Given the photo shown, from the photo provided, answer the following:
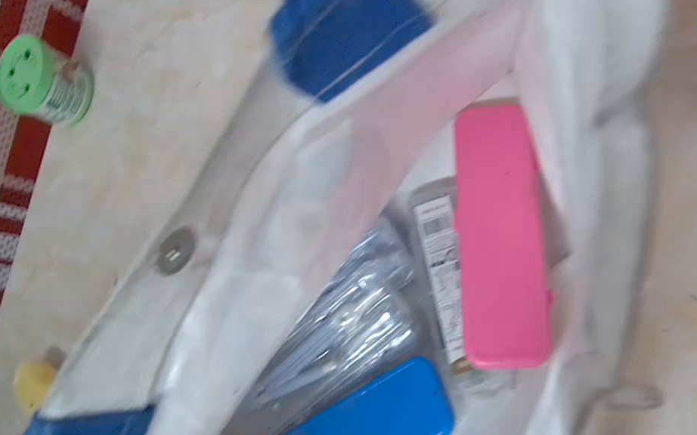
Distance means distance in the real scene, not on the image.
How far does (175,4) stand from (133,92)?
0.087 meters

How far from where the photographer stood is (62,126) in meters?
0.578

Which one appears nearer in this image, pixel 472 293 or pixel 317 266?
pixel 317 266

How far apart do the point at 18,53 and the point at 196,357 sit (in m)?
0.480

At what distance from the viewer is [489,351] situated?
0.282 meters

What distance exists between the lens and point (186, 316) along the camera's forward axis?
16.8 centimetres

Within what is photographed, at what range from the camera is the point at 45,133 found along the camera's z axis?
0.626 metres

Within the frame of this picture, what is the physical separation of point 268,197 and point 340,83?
4.1cm

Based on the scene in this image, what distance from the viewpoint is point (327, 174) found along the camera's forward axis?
0.592 ft

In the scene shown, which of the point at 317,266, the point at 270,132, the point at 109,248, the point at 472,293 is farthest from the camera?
the point at 109,248

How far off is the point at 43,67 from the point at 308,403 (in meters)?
0.398

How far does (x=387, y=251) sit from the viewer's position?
338 millimetres

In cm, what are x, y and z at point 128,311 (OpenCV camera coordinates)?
(-6.5, 2.7, 15.8)

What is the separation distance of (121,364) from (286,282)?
0.059 m

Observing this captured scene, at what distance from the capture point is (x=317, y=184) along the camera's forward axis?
0.178m

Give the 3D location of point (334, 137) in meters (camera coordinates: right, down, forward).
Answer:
(-0.004, -0.023, 0.173)

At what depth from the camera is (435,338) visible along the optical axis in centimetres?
32.2

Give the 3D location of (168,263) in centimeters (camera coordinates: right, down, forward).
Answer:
(-5.3, 1.4, 15.9)

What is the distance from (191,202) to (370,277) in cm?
19.1

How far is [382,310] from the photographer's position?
328 millimetres

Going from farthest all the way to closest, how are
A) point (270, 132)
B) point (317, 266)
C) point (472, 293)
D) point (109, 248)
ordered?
point (109, 248) > point (472, 293) > point (317, 266) > point (270, 132)

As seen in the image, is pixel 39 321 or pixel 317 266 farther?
pixel 39 321

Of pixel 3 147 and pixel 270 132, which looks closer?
pixel 270 132
